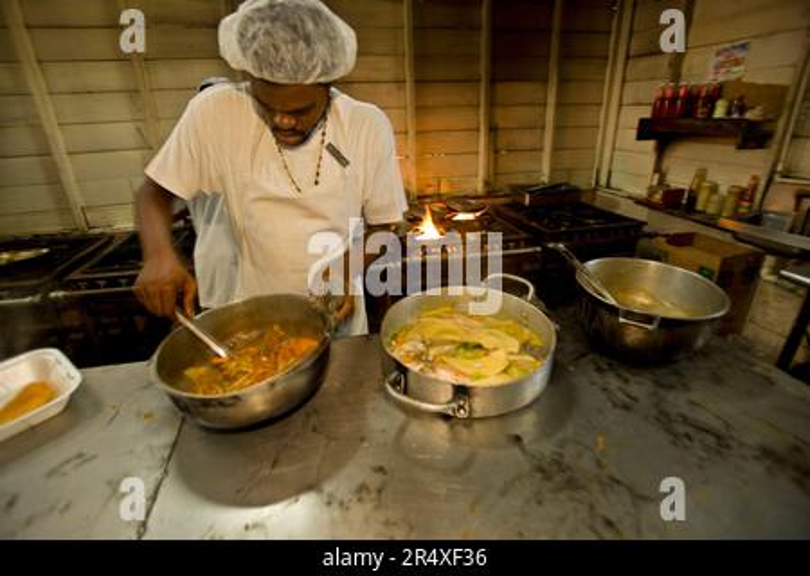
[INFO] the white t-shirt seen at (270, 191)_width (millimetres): 603
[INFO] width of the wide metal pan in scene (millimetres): 315
